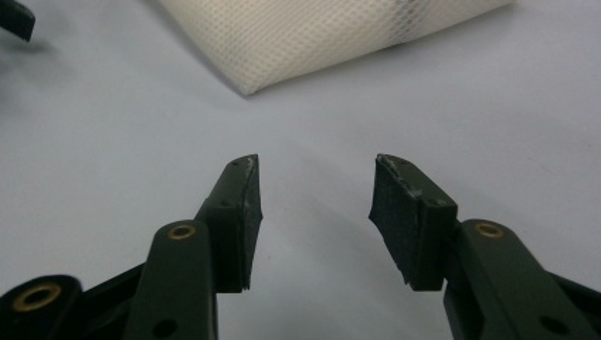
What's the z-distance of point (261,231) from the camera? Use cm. 15.0
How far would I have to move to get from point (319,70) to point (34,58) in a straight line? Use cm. 23.5
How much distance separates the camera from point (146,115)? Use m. 0.201
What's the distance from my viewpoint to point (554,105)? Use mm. 160
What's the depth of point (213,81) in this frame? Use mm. 208
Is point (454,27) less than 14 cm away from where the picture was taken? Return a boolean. false
